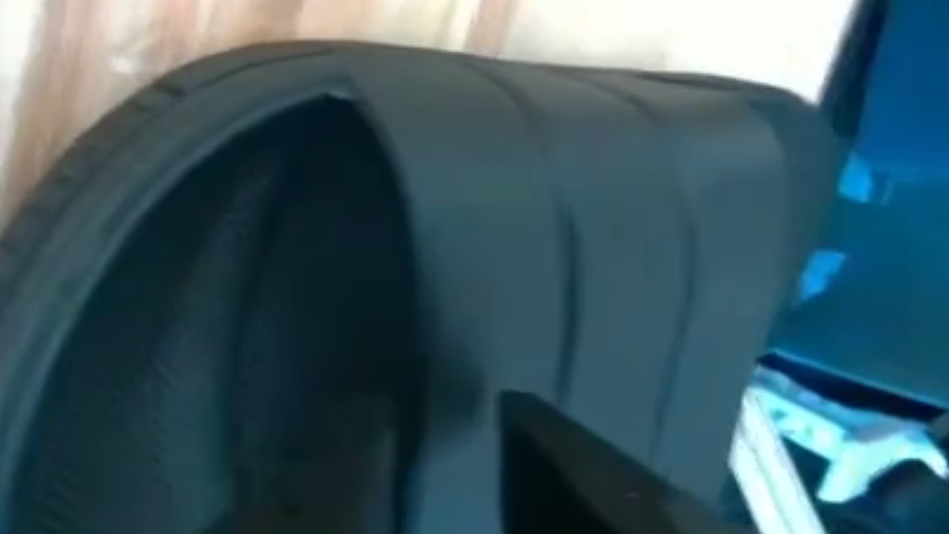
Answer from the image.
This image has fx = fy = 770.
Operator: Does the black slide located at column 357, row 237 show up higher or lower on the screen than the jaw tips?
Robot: The black slide located at column 357, row 237 is higher in the shot.
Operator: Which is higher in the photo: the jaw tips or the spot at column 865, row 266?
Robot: In the photo, the spot at column 865, row 266 appears higher than the jaw tips.
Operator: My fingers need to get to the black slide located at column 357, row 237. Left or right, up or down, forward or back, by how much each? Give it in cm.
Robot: Getting the fingertips onto the black slide located at column 357, row 237 requires moving 1.4 cm to the left, 2.5 cm up and 1.3 cm forward.
